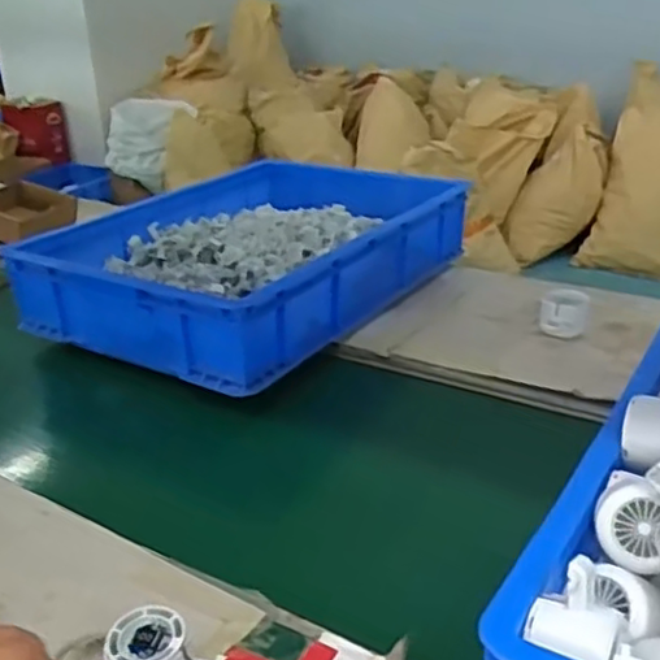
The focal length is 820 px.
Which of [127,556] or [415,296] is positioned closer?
[127,556]

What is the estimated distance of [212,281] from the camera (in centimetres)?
109.7

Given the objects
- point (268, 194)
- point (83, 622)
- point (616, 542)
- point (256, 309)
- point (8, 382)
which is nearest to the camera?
point (616, 542)

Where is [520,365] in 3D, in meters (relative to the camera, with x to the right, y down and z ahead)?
(0.229, 0.043, 0.998)

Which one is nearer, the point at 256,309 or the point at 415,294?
the point at 256,309

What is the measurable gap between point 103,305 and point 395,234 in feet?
1.326

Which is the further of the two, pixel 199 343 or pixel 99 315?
pixel 99 315

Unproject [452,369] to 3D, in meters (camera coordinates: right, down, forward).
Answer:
(0.149, 0.048, 1.004)

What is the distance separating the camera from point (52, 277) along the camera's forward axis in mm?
1028

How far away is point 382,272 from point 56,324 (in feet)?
1.432

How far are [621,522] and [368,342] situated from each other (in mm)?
548

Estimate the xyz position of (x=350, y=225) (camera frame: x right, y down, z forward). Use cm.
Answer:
(2.8, -14.7, 116.0)

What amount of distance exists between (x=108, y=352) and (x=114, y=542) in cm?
36.7

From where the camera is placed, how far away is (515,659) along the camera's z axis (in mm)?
461

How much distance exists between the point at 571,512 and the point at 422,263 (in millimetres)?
696

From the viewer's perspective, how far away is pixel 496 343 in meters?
1.042

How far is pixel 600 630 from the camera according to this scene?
1.523 feet

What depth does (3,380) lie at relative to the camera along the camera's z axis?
129.8 cm

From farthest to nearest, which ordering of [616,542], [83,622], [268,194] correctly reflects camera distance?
[268,194], [83,622], [616,542]

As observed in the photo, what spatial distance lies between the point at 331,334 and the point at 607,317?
0.358 m

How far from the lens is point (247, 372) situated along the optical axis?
0.906 m

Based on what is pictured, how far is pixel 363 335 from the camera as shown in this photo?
1.069 metres

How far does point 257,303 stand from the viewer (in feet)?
2.954
